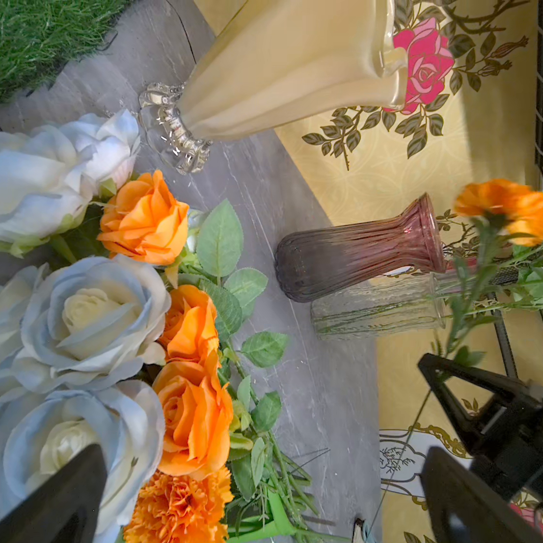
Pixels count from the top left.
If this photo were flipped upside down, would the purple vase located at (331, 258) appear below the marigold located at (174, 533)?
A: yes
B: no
A
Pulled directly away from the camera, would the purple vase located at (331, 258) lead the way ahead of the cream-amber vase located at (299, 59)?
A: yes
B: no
A
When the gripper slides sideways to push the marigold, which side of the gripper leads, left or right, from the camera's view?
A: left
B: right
A
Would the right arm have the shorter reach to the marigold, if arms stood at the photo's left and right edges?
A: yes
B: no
B
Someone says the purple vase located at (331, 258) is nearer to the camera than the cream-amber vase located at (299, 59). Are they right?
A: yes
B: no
B
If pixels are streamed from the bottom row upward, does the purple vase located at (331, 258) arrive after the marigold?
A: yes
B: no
A
